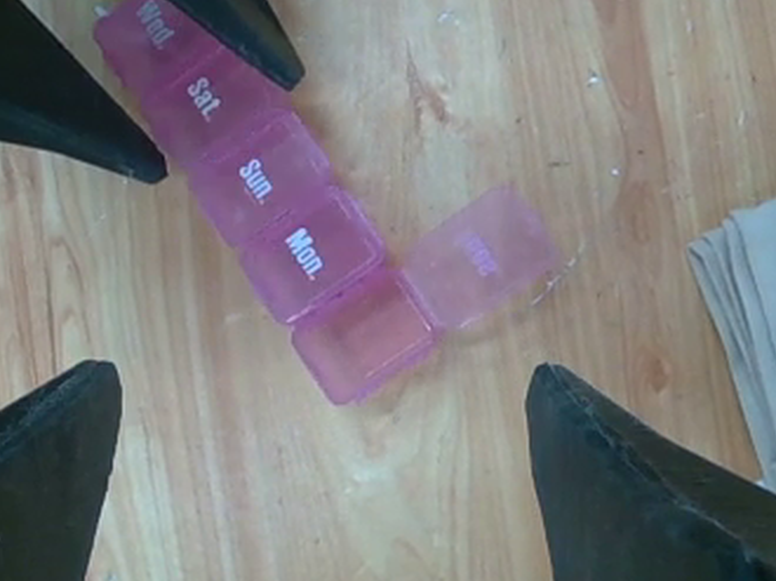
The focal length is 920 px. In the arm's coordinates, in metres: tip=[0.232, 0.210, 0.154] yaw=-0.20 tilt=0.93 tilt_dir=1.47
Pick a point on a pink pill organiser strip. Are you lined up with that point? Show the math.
Pink pill organiser strip: pixel (363, 316)
Where the gripper would land if it went straight down: (389, 357)
Error right in the image ≈ -0.008 m
Error up in the image ≈ 0.012 m
Image right, in the arm's axes = (cos(yaw), sin(yaw)) = (cos(-0.20), sin(-0.20)) = (0.980, -0.199)
Image up, in the arm's axes = (-sin(yaw), cos(yaw)) = (0.199, 0.980)
Move = error right × image right + error up × image up = -0.008 × (0.980, -0.199) + 0.012 × (0.199, 0.980) = (-0.005, 0.013) m
Goal = tip + move = (0.232, 0.210) + (-0.005, 0.013) = (0.227, 0.223) m
Length of the move = √((-0.005)² + 0.013²) = 0.014 m
Lined up (within 0.02 m)? 0.014 < 0.02, so yes
